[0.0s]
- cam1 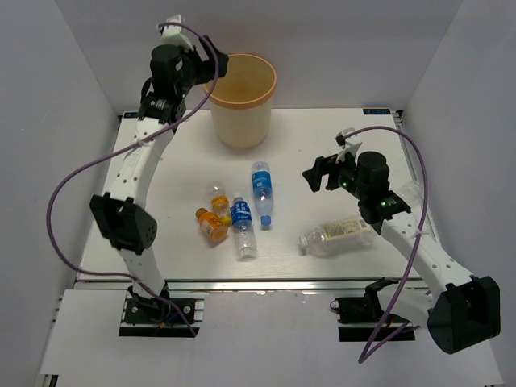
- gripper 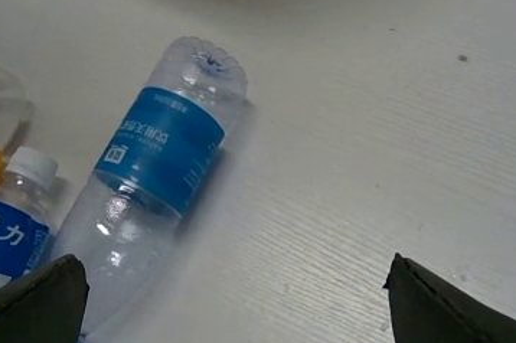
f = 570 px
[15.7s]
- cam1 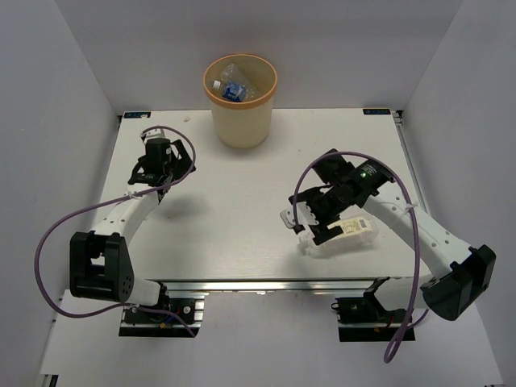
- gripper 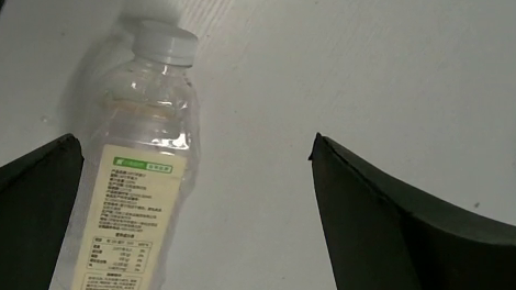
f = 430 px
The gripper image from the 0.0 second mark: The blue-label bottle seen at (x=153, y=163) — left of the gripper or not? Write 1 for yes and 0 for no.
1

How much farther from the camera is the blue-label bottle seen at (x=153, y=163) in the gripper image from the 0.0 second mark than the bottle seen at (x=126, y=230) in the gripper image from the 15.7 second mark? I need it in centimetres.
7.5 cm

